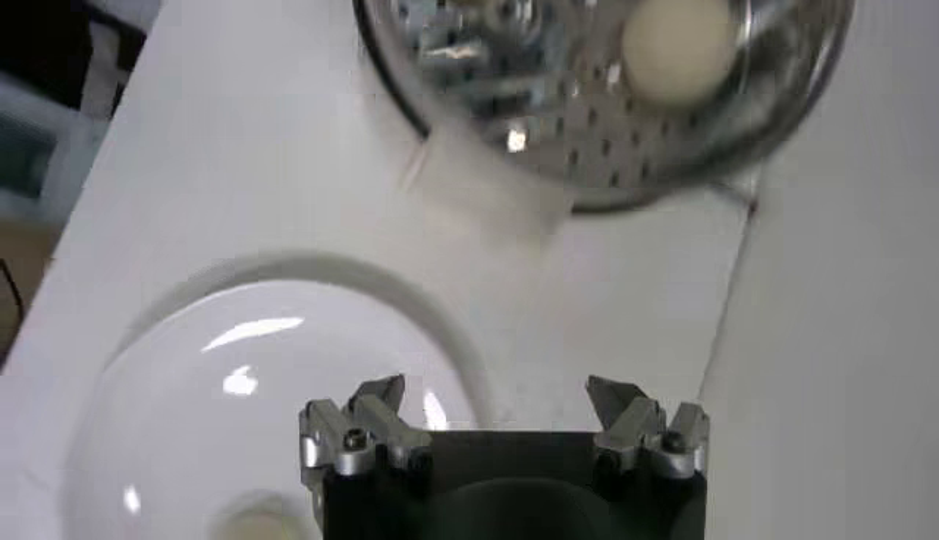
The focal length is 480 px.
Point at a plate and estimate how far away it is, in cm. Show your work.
Pixel: (184, 452)
Edges: (264, 282), (268, 512)
Size in the image = sqrt((268 - 264)^2 + (512 - 282)^2) = 230 px
Real size: about 19.5 cm
Depth = focal length * real size / size in the image = 480 * 19.5 / 230 = 40.7 cm
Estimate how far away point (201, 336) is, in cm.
38.4
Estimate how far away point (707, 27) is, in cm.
29.2
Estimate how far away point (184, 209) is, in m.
0.396
